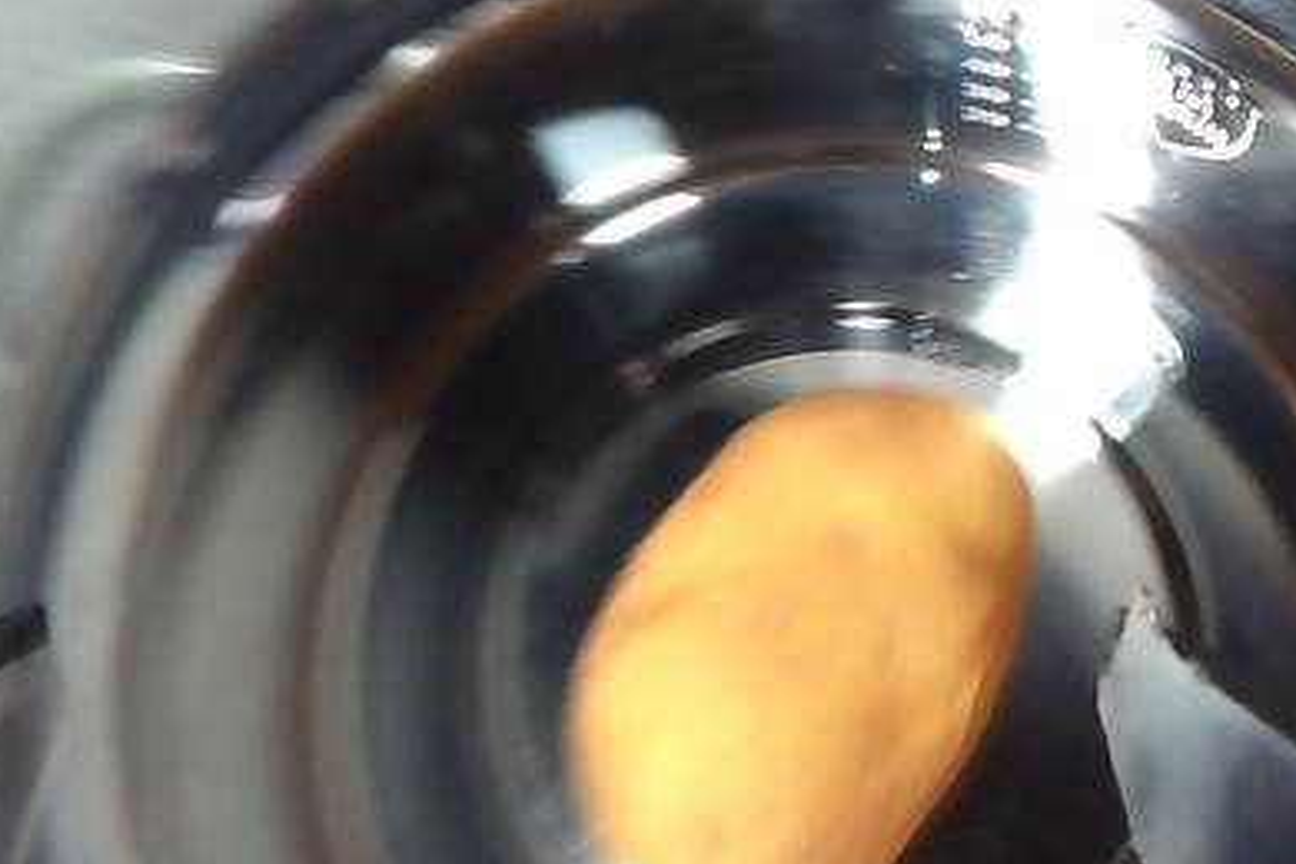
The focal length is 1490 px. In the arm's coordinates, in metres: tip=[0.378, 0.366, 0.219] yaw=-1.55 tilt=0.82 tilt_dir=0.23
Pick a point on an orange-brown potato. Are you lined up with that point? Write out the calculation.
Orange-brown potato: at (802, 666)
Where the gripper would land if lowered vertically: (718, 800)
Offset right in the image ≈ 0.013 m
Offset up in the image ≈ 0.017 m
Image right, in the arm's axes = (cos(yaw), sin(yaw)) = (cos(-1.55), sin(-1.55)) = (0.021, -1.000)
Image up, in the arm's axes = (-sin(yaw), cos(yaw)) = (1.000, 0.021)
Move = offset right × image right + offset up × image up = 0.013 × (0.021, -1.000) + 0.017 × (1.000, 0.021) = (0.017, -0.013) m
Target = tip + move = (0.378, 0.366) + (0.017, -0.013) = (0.395, 0.353) m
Distance to move = √(0.017² + (-0.013)²) = 0.021 m
Lined up (within 0.02 m)? 0.021 ≥ 0.02, so no
